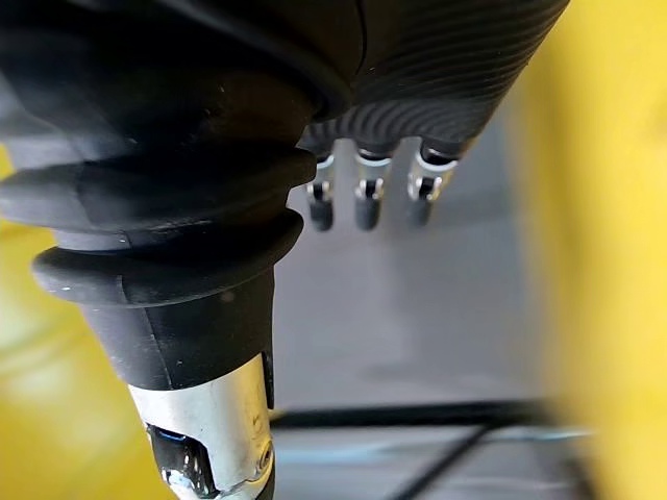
The distance between the lens and the point at 241,459 is 0.094 metres.
The distance between the lens and the point at 183,406 is 0.080 metres.
The distance between the lens and the point at 517,45 is 0.071 metres.
The distance between the lens and the point at 260,202 is 0.063 metres.
